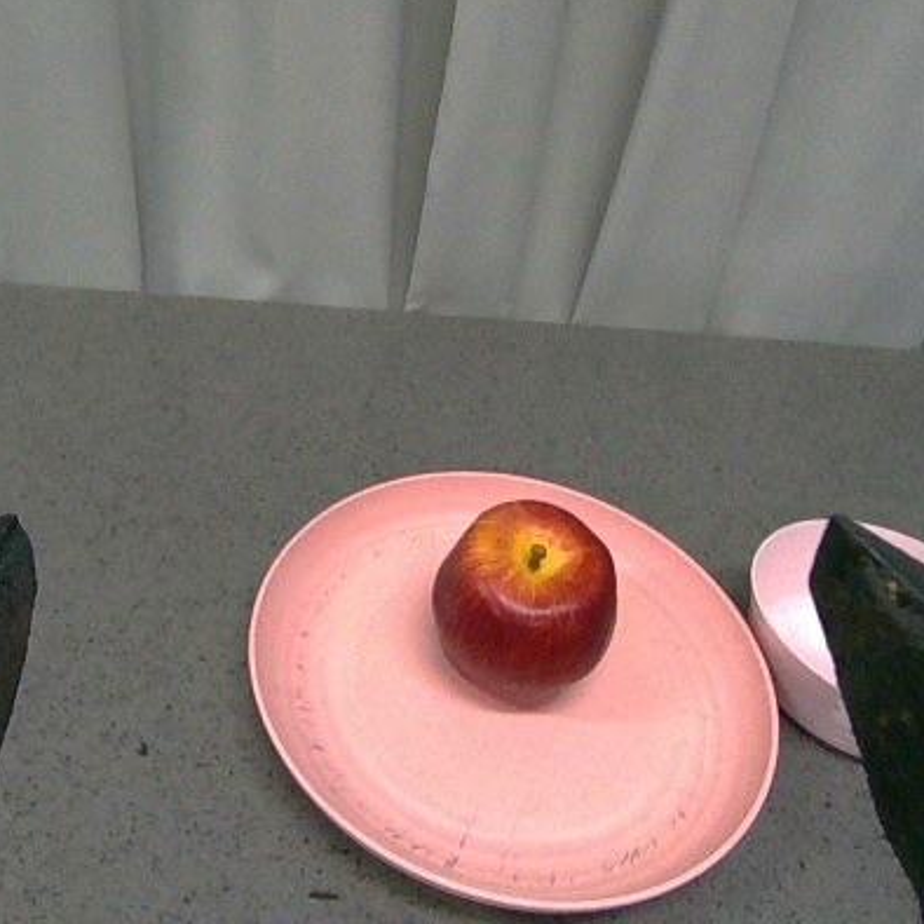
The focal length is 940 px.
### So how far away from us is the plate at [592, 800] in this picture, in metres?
0.379 metres

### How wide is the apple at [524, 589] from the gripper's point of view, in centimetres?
7.4 centimetres

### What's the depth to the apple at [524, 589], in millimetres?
382 millimetres

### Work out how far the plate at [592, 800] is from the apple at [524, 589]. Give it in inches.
3.5 inches

